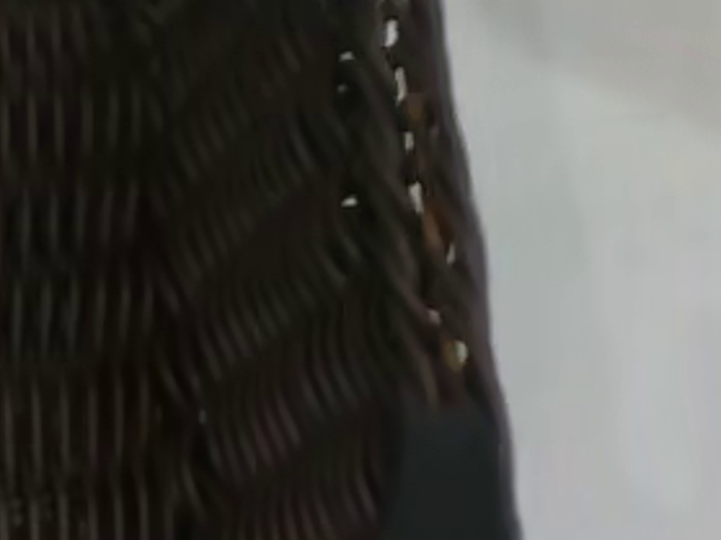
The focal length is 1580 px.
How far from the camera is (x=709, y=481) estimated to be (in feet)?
1.324

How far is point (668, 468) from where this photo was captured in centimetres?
40.2

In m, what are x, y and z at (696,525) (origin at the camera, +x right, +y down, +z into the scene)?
(0.082, 0.062, 0.400)

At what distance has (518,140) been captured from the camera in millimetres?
422

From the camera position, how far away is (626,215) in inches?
16.60

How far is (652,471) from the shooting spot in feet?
1.318

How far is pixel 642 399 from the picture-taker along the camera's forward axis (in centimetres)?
40.6

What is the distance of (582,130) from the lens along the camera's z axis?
0.426 metres

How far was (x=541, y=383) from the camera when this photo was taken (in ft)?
1.319

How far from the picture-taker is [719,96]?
1.429 feet

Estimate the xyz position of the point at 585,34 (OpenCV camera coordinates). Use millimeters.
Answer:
(61, -64, 432)
